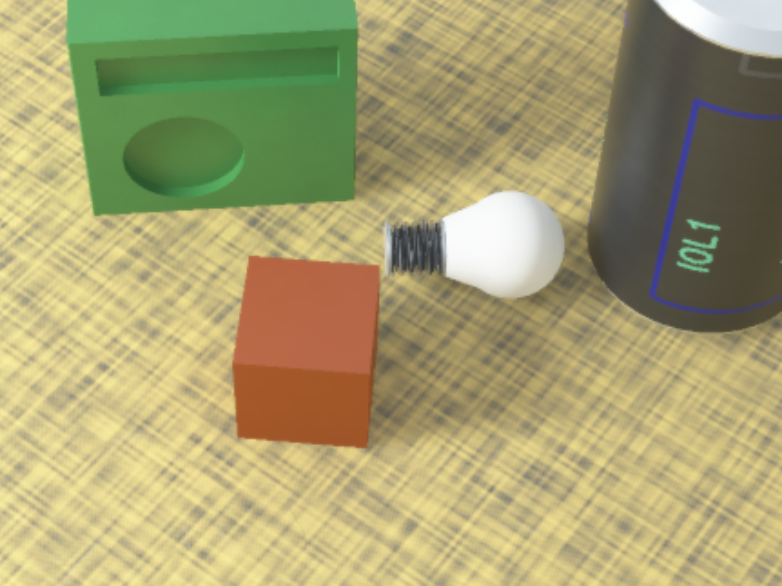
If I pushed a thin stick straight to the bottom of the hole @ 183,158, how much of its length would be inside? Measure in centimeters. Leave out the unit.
0.4
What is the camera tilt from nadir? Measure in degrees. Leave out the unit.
37
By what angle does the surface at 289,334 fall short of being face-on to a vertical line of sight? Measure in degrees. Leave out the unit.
0
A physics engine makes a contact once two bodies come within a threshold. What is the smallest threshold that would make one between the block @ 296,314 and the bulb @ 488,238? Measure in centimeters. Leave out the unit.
1.4
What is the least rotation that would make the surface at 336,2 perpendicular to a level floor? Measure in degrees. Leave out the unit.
90
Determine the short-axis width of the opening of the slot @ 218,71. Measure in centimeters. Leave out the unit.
1.5
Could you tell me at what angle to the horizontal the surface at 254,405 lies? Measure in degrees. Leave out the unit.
90
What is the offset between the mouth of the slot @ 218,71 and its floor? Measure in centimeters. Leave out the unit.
0.4
